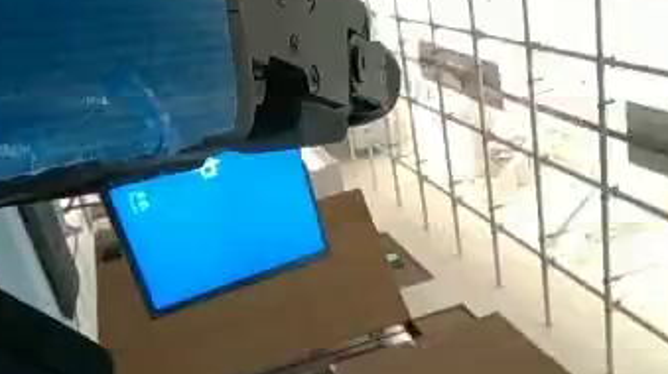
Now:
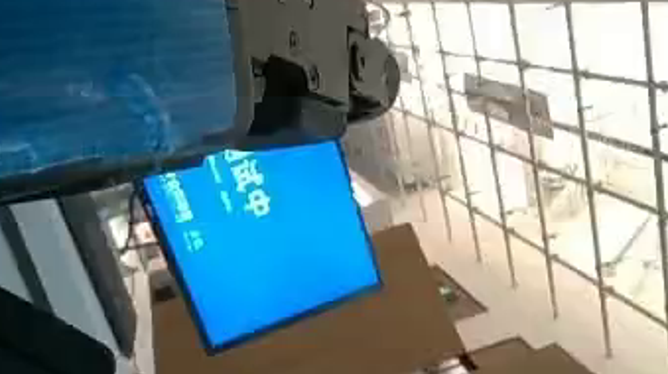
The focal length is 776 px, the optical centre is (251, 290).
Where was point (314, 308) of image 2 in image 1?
[260, 272]
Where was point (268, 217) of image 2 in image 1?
[217, 180]
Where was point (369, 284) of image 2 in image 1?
[316, 250]
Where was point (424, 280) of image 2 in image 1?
[372, 247]
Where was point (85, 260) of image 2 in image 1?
[28, 225]
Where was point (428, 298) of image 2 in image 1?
[375, 264]
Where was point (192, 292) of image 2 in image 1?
[137, 255]
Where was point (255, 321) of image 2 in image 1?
[200, 285]
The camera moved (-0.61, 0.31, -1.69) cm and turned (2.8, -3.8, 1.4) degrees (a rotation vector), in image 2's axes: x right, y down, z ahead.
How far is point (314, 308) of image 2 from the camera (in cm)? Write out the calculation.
In image 1: (260, 272)
Lens distortion: small
Corrected for the turn = (260, 272) rotated by (-2.8, 3.8, -1.4) degrees = (312, 309)
Parallax in x = 312 - 314 = -2 px, too small to triangulate
Depth ≈ 148.0 cm
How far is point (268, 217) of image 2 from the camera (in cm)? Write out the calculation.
In image 1: (217, 180)
Lens distortion: small
Corrected for the turn = (217, 180) rotated by (-2.8, 3.8, -1.4) degrees = (266, 219)
Parallax in x = 266 - 268 = -2 px, too small to triangulate
Depth ≈ 140.3 cm
